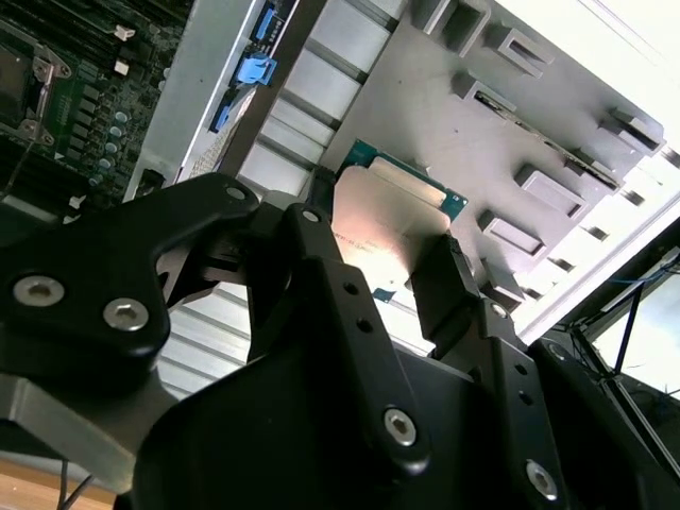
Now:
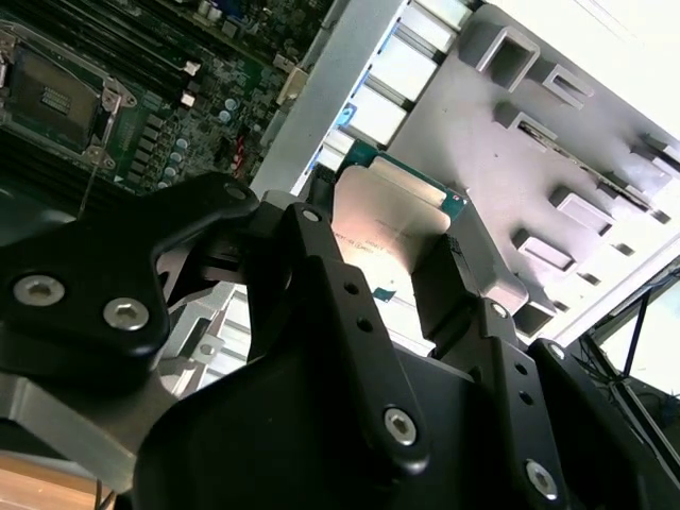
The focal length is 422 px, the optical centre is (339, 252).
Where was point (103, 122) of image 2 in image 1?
[36, 94]
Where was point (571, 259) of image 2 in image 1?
[539, 242]
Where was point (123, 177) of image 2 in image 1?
[64, 155]
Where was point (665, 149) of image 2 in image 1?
[632, 121]
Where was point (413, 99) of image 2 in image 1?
[366, 70]
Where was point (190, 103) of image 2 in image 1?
[124, 72]
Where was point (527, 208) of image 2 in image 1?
[492, 188]
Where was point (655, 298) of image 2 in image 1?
[647, 294]
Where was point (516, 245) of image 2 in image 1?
[482, 228]
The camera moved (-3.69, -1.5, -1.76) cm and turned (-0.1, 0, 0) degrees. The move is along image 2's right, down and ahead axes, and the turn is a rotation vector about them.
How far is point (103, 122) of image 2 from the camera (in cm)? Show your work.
Match in image 1: (36, 94)
Lens distortion: small
Corrected for the turn = (36, 94) rotated by (0.1, 0, 0) degrees = (36, 93)
Parallax in x = 36 - 103 = -67 px
Pixels from centre = 36 - 339 = -303 px
Depth = (focal length × move right - pixels from centre × move ahead) / parallax = (422 × (-3.69) - (-303) × (-1.76)) / (-67) = (-1557.18 - 533.28) / (-67) = -2090.46 / (-67) = 31.2 cm
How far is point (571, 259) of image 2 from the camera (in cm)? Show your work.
Match in image 1: (539, 242)
Lens distortion: small
Corrected for the turn = (539, 242) rotated by (0.1, 0, 0) degrees = (539, 241)
Parallax in x = 539 - 571 = -32 px
Pixels from centre = 539 - 339 = 200 px
Depth = (focal length × move right - pixels from centre × move ahead) / parallax = (422 × (-3.69) - 200 × (-1.76)) / (-32) = (-1557.18 - (-352)) / (-32) = -1205.18 / (-32) = 37.7 cm
